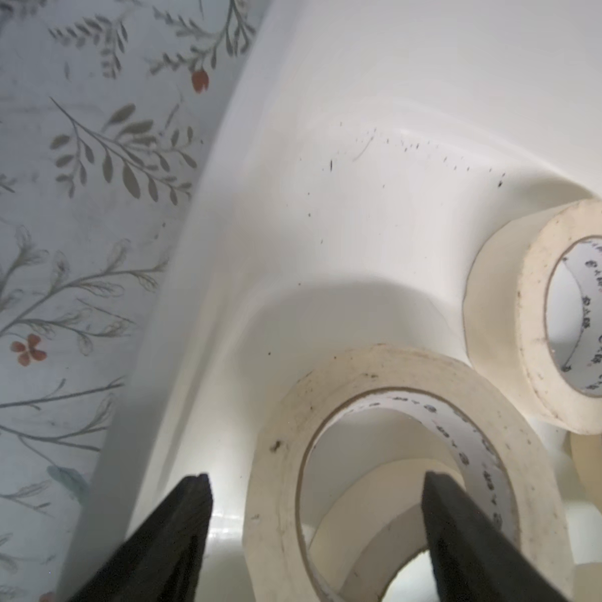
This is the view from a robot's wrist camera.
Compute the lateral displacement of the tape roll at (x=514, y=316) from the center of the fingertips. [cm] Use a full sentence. Measured left/right from the fingertips, the tape roll at (x=514, y=316) sits 10.0cm to the right.
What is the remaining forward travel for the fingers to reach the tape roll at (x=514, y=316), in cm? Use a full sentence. The gripper's remaining advance to be level with the tape roll at (x=514, y=316) is 8.2cm.
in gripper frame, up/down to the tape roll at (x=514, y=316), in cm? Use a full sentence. For the arm to point straight at the tape roll at (x=514, y=316), its up/down shift in the gripper's own frame is 0.6cm up.
